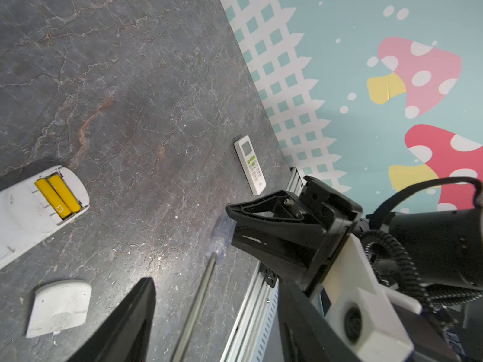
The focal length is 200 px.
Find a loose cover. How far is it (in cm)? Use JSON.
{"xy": [59, 307], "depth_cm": 20.6}
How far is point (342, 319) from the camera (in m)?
0.13
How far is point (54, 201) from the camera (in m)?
0.21
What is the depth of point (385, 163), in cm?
60.0
